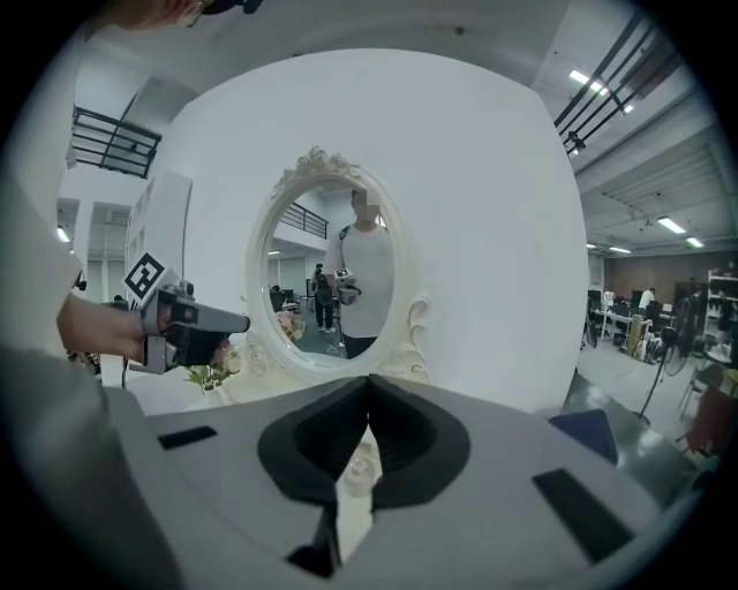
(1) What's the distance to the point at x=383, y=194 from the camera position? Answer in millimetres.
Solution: 388
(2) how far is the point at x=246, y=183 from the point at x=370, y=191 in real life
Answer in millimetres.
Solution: 533
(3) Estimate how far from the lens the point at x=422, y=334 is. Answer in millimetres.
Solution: 402
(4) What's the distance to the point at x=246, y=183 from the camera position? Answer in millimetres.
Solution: 530
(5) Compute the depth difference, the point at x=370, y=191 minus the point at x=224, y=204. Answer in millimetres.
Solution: -188
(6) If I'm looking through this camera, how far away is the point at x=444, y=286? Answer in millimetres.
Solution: 387
